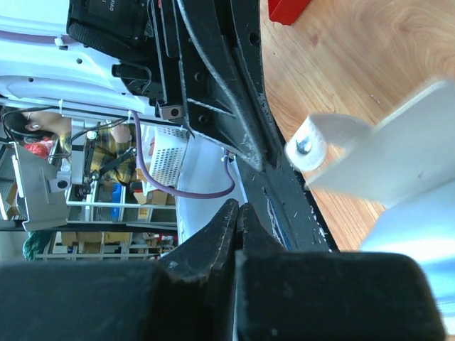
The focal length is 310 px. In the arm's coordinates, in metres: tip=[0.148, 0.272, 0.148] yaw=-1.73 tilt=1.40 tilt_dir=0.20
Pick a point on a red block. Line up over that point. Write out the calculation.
Red block: pixel (284, 17)
Spot straight below the gripper: (425, 220)
Error right in the image ~ -0.128 m
Error up in the image ~ 0.270 m
Image right, in the arm's axes = (cos(yaw), sin(yaw)) = (cos(-1.73), sin(-1.73)) = (-0.159, -0.987)
Image up, in the arm's axes = (-sin(yaw), cos(yaw)) = (0.987, -0.159)
Move = error right * image right + error up * image up = -0.128 * (-0.159, -0.987) + 0.270 * (0.987, -0.159) = (0.287, 0.083) m
Target = tip + move = (0.148, 0.272) + (0.287, 0.083) = (0.435, 0.355) m
Distance to move = sqrt(0.287**2 + 0.083**2) = 0.299 m
Already lined up (within 0.02 m)? 0.299 >= 0.02, so no
